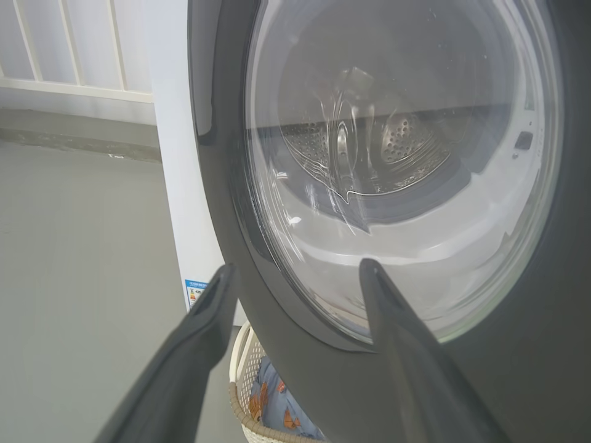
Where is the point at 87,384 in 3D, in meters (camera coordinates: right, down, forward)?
(-0.337, 0.265, 0.504)

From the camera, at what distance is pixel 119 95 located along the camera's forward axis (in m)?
1.082

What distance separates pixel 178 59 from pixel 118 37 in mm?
869

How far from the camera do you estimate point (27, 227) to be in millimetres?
810

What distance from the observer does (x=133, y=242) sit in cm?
79.8

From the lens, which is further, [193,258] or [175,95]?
[193,258]

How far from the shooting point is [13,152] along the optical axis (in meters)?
1.143

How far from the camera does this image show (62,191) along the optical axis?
966 millimetres

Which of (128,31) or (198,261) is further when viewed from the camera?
(128,31)

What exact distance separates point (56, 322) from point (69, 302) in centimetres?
4.9

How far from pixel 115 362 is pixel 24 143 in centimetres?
107.8

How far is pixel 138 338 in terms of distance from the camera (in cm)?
58.3

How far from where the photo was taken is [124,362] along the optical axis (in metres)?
0.543

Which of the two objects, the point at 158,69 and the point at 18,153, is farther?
the point at 18,153

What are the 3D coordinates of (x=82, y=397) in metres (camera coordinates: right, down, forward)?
(-0.334, 0.278, 0.488)

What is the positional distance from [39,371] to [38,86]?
1.019 meters

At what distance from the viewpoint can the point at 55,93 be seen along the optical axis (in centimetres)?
116.8
